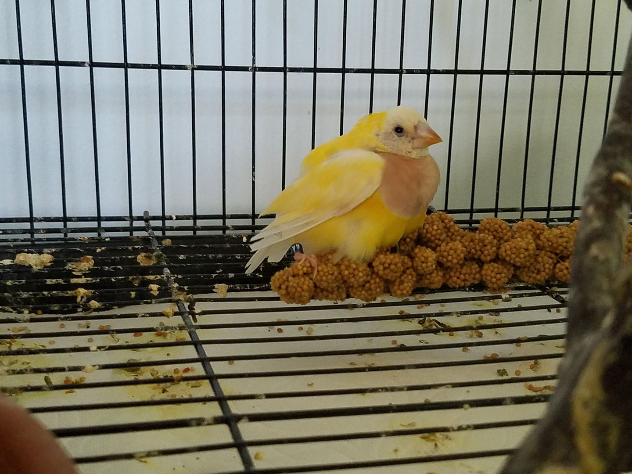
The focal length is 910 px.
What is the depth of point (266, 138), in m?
0.556
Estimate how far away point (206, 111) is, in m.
0.543
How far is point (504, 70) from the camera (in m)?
0.558
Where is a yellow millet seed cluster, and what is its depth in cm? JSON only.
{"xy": [439, 263], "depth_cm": 41.5}
